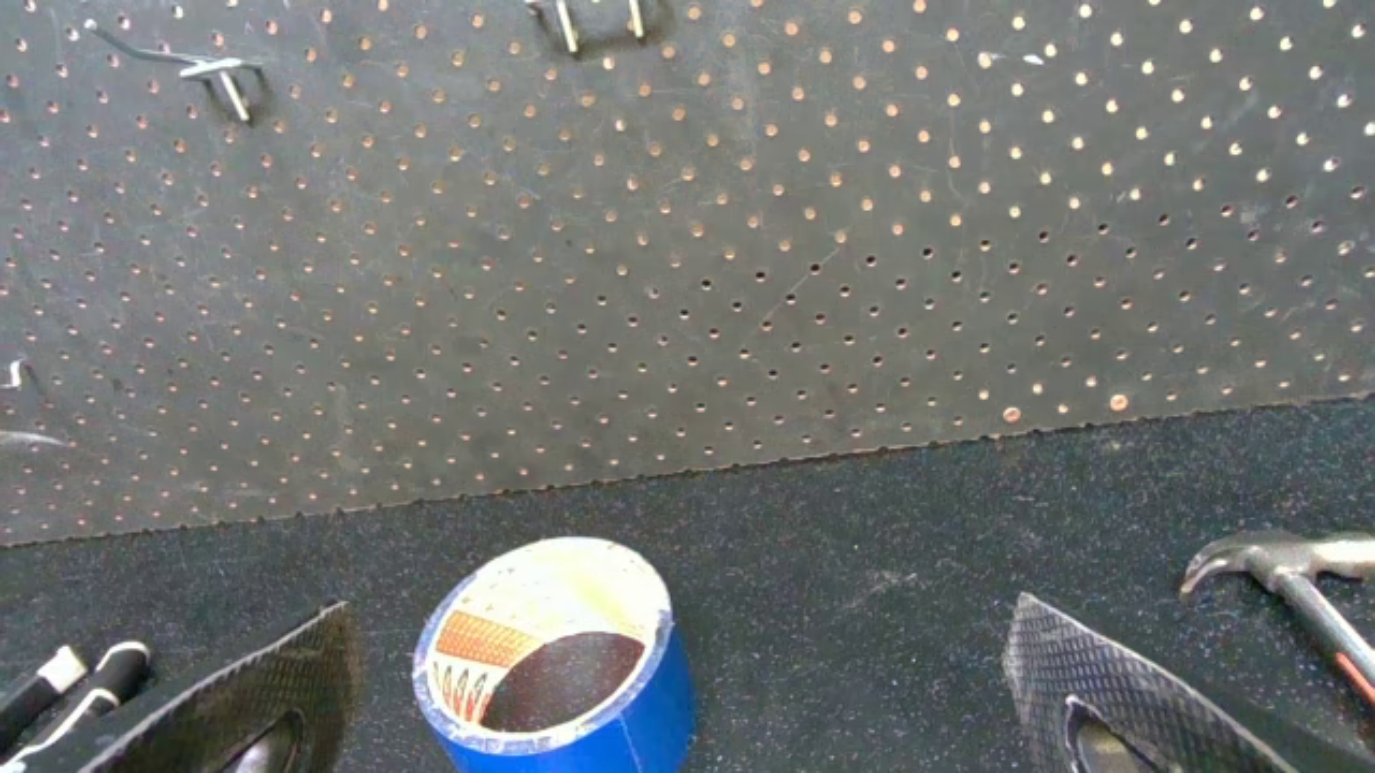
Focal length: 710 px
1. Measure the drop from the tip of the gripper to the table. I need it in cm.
15.1 centimetres
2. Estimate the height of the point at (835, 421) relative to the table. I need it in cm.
2.2 centimetres
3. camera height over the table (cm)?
22.7 centimetres
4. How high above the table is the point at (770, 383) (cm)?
4.7 centimetres
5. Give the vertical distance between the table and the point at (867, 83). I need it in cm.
17.8 centimetres
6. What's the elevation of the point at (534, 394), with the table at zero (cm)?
5.8 centimetres
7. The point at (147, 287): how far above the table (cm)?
14.5 centimetres
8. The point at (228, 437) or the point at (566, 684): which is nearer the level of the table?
the point at (566, 684)
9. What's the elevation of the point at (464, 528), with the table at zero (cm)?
0.0 centimetres
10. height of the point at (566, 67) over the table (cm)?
20.5 centimetres
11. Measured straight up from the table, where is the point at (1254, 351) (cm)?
3.3 centimetres
